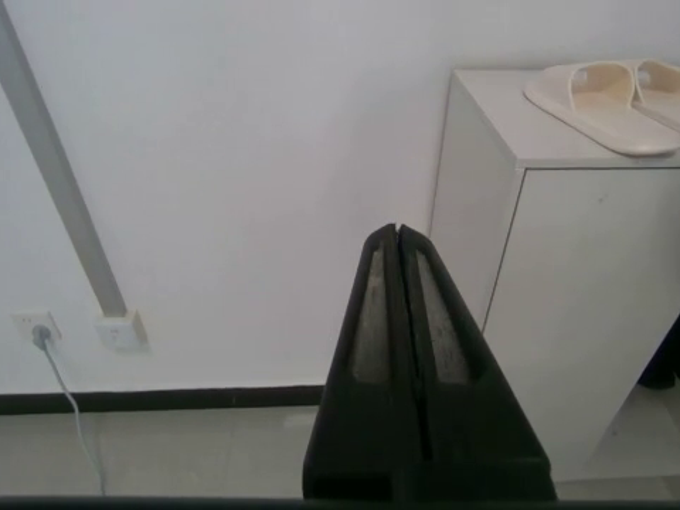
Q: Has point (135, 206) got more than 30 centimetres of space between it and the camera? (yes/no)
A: Yes
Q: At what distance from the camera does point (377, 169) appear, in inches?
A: 25 inches
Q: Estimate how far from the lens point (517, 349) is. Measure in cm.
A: 51 centimetres
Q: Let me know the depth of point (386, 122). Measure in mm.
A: 610 millimetres
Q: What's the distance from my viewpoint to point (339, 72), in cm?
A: 57 centimetres
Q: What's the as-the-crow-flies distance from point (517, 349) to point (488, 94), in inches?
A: 11 inches
